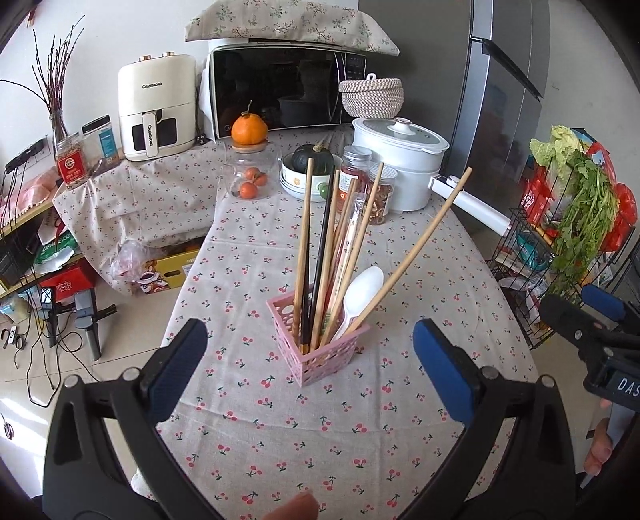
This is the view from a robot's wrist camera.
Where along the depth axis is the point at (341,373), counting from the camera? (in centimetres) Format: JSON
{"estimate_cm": 28.1}
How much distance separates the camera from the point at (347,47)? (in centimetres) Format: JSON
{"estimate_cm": 51.2}
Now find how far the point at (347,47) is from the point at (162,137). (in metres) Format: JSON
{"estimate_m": 0.565}
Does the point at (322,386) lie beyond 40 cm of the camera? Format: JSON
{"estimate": false}
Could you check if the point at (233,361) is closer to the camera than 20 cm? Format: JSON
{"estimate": false}
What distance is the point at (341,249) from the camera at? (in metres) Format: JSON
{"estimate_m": 0.248}
